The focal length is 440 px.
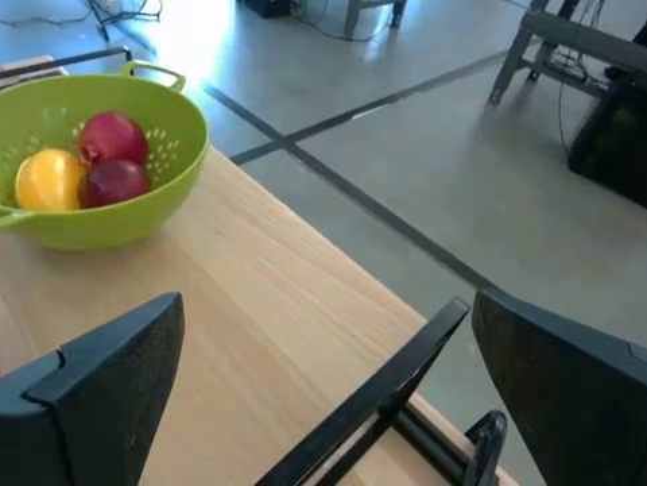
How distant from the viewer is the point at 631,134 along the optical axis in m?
2.116

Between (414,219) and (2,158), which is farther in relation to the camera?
(414,219)

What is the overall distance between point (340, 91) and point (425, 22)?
5.223 ft

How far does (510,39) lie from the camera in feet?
12.064

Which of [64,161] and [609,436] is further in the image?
[64,161]

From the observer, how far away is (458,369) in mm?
1457

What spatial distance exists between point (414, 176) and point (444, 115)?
0.681m

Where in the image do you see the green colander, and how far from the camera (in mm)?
(119, 230), 238 mm

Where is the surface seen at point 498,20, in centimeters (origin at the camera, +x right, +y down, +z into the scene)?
(154.8, -197.4, 396.4)

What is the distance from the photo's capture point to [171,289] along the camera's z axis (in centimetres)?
27.4

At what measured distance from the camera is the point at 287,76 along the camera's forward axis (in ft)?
8.924

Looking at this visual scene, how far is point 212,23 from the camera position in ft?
10.351

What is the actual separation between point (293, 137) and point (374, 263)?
89.3cm

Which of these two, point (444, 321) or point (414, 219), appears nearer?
point (444, 321)

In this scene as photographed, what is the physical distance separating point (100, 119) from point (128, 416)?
0.885 ft

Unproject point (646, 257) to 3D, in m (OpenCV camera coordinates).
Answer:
(1.417, 0.062, 1.997)

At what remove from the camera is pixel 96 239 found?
238 mm

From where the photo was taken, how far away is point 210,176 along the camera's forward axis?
360mm
